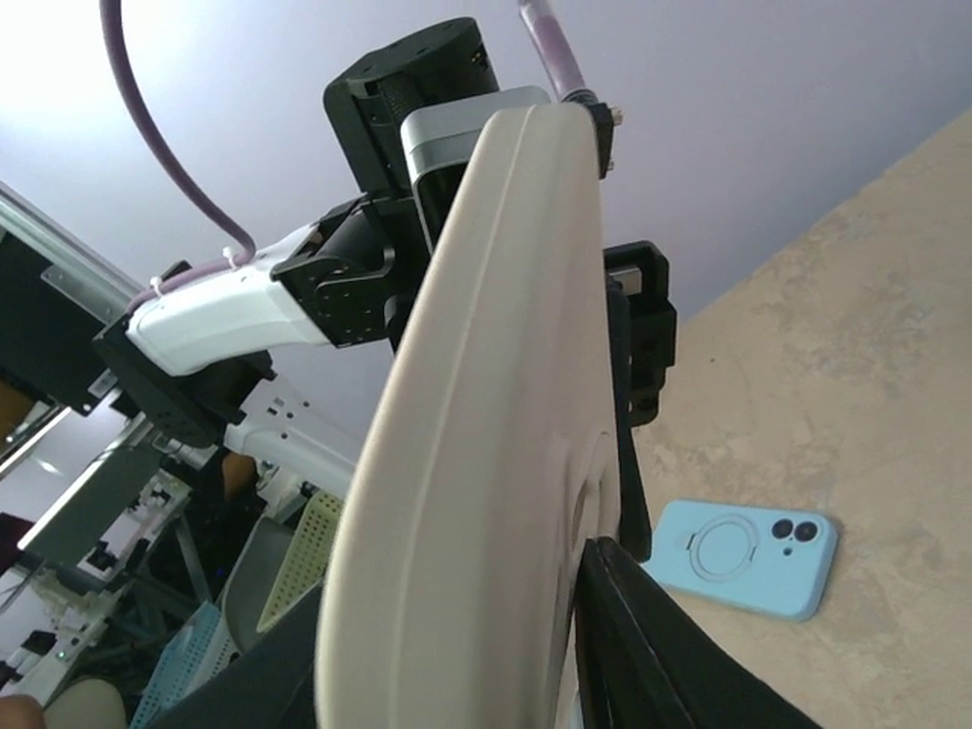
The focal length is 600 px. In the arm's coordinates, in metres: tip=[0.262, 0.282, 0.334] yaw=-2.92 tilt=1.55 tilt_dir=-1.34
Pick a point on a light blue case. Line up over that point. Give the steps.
Light blue case: pixel (720, 553)
Where the gripper would land: below the picture
Gap right in the picture ≈ -0.056 m
Gap up in the picture ≈ 0.265 m
Picture right, in the arm's axes = (cos(yaw), sin(yaw)) = (cos(-2.92), sin(-2.92)) = (-0.976, -0.220)
Picture up, in the arm's axes = (-sin(yaw), cos(yaw)) = (0.220, -0.976)
Move = gap right × picture right + gap up × picture up = -0.056 × (-0.976, -0.220) + 0.265 × (0.220, -0.976) = (0.113, -0.246) m
New position = tip + move = (0.262, 0.282) + (0.113, -0.246) = (0.375, 0.036) m
Length of the move = √(0.113² + (-0.246)²) = 0.271 m
Lined up before the move (within 0.02 m)? 0.271 ≥ 0.02, so no
